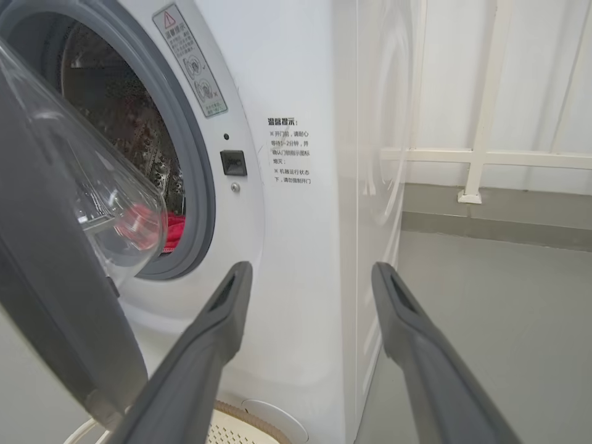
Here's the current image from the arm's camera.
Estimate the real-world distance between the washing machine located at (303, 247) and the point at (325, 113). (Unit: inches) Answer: 4.1 in
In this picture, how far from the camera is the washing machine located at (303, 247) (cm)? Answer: 24.0 cm
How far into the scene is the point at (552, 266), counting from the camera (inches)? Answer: 30.1 in
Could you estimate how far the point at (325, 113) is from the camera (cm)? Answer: 18.3 cm
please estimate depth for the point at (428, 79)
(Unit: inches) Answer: 36.5 in
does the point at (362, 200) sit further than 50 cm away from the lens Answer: No
